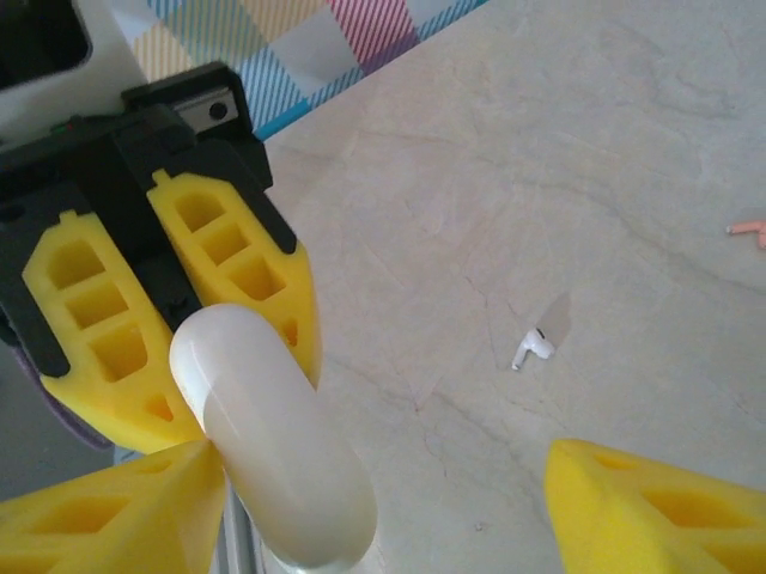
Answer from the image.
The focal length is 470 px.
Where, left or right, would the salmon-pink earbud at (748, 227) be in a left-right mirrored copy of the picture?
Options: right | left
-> left
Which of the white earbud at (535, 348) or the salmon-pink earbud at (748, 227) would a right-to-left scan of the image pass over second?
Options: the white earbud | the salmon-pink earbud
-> the white earbud
